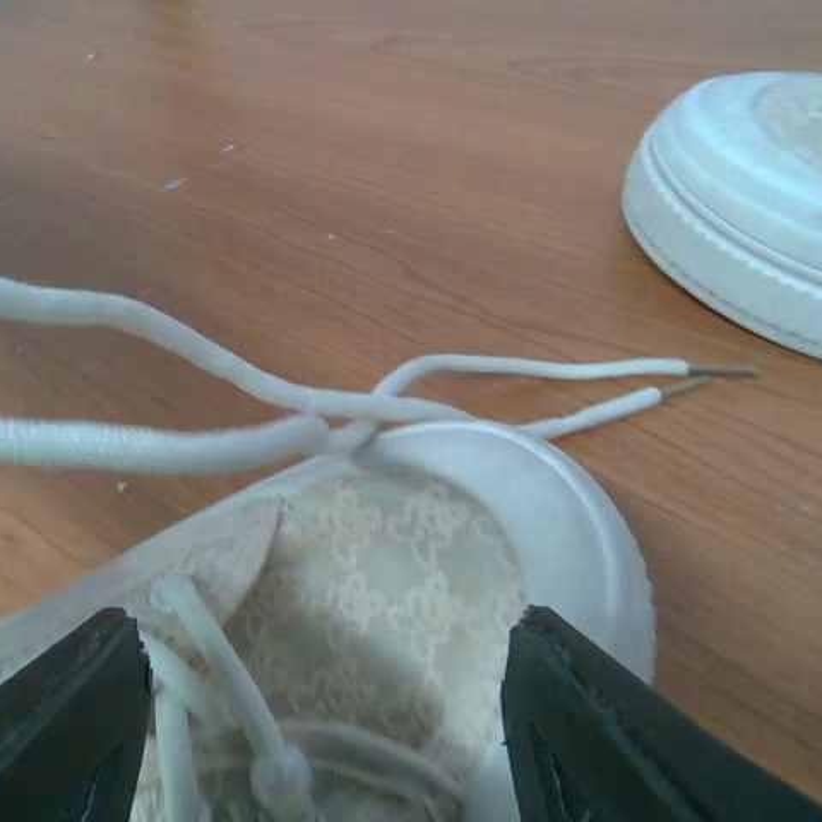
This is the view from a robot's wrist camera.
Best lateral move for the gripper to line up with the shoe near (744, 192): right.
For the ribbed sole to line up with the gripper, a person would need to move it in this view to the left.
